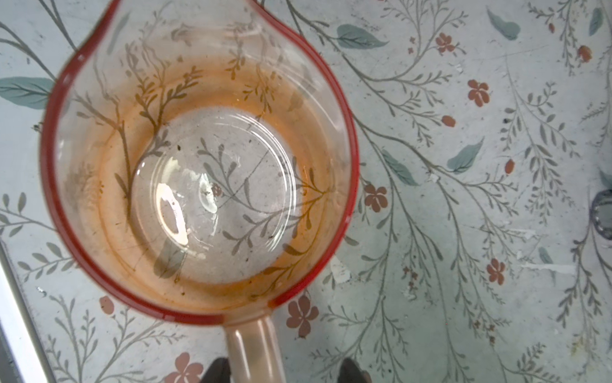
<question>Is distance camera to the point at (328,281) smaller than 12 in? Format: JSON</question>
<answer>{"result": true}</answer>
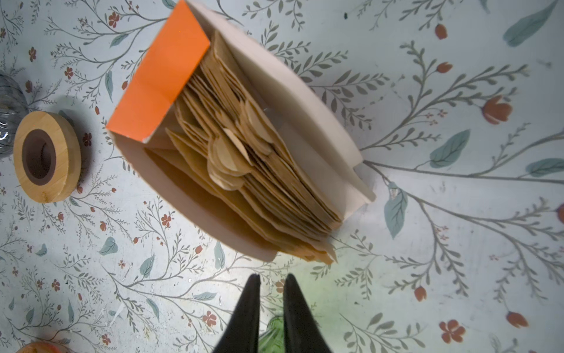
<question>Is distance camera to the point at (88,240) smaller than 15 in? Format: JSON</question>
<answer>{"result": true}</answer>
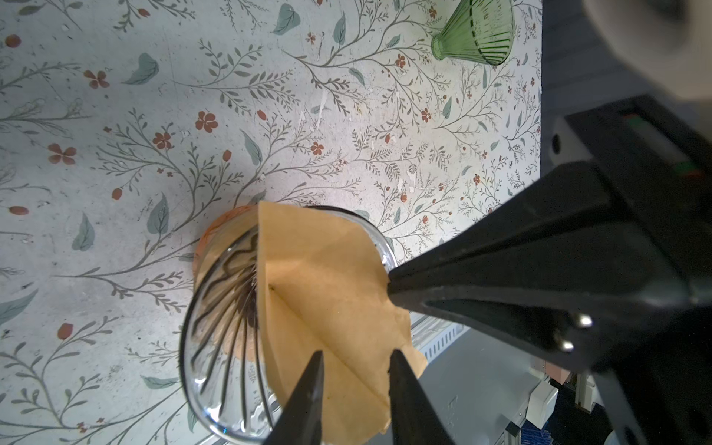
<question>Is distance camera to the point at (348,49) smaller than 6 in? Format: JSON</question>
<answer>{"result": false}</answer>
